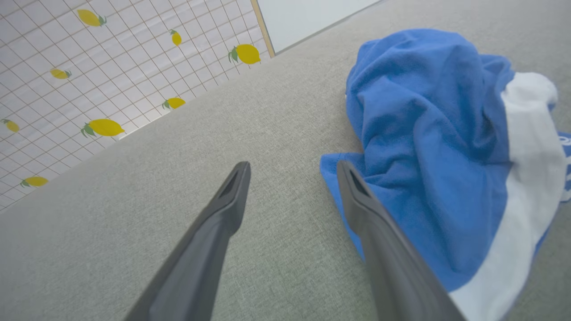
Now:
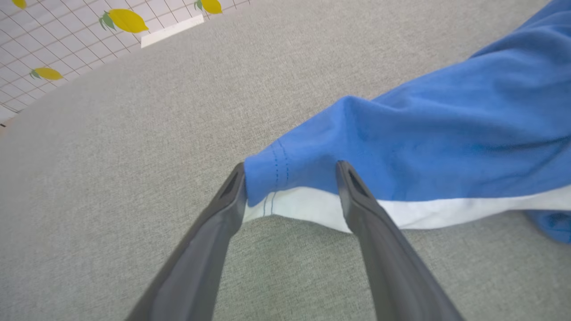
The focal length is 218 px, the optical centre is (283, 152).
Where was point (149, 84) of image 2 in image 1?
[80, 188]
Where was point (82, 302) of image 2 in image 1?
out of view
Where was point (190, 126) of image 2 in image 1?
[95, 220]
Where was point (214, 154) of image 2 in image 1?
[104, 241]
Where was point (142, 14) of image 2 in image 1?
[117, 120]
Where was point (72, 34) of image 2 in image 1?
[58, 145]
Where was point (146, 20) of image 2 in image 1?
[122, 124]
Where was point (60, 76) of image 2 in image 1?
[47, 181]
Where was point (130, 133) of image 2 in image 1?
[54, 232]
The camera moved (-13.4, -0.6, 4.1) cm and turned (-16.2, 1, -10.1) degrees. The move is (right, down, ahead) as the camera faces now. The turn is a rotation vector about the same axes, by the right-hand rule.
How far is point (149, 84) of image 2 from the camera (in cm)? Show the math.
In image 1: (80, 188)
Lens distortion: too large to triangulate
Depth by eye ≈ 24.1 cm
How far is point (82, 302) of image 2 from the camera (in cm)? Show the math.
In image 1: out of view, so can't triangulate
Depth by eye ≈ 14.8 cm
